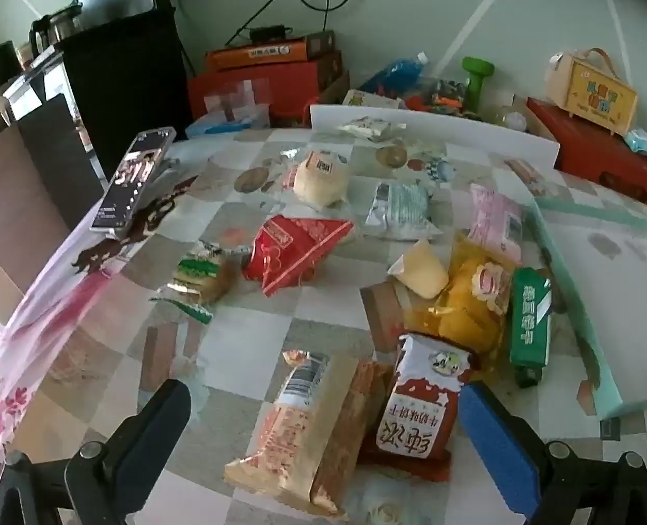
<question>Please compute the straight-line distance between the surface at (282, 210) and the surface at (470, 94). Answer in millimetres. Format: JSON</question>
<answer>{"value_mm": 557}</answer>
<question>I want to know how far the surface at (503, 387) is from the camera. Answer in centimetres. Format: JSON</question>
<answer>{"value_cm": 17.7}</answer>
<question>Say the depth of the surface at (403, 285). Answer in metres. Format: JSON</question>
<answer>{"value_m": 0.244}</answer>
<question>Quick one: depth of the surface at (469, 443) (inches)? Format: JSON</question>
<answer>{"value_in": 6.1}</answer>
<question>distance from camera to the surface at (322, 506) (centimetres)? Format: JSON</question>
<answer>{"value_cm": 11.5}</answer>
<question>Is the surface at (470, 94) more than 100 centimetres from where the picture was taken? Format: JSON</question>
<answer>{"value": false}</answer>
